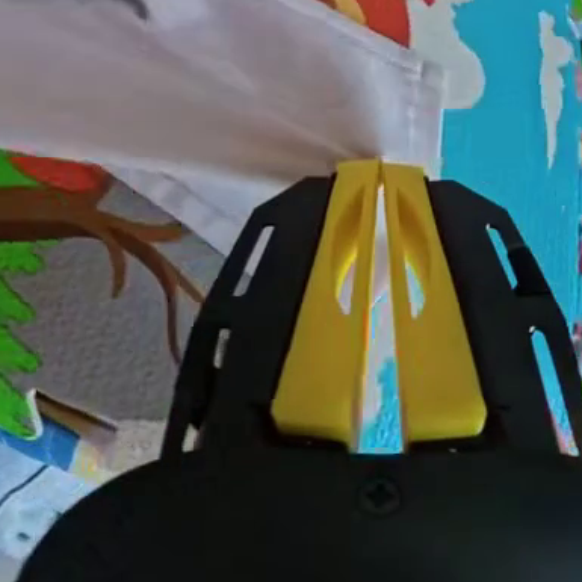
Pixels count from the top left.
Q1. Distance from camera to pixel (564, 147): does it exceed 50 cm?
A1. No

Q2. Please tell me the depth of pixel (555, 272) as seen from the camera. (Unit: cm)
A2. 30.6 cm

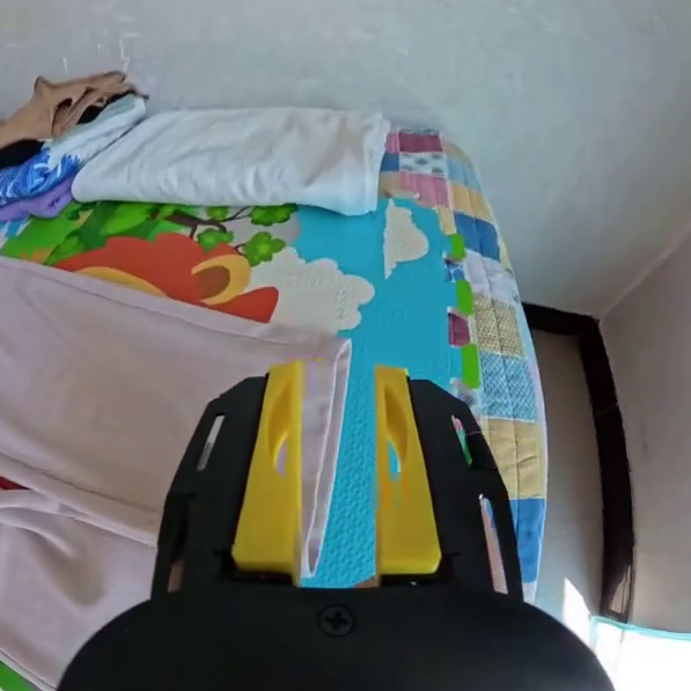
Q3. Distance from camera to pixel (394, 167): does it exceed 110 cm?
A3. No

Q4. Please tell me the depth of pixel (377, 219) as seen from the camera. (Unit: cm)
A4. 44.4 cm

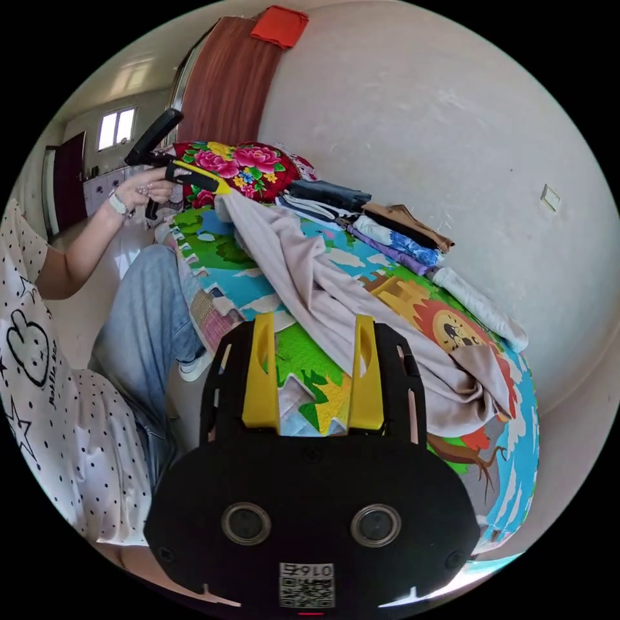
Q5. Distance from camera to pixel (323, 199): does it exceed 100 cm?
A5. No

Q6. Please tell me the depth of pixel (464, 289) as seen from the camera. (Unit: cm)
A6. 59.8 cm

